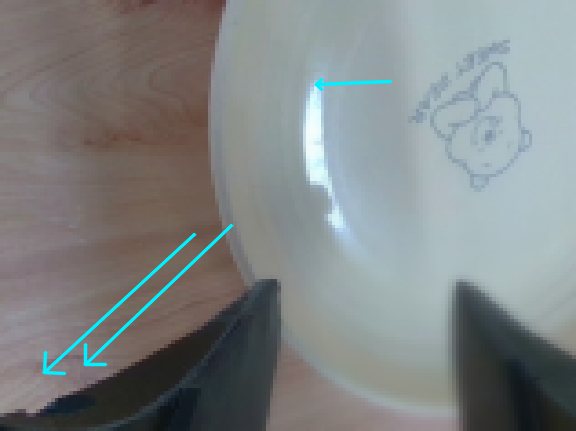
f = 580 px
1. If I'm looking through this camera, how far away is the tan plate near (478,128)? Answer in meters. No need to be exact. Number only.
0.21
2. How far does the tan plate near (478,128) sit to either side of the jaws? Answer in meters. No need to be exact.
0.04 to the right
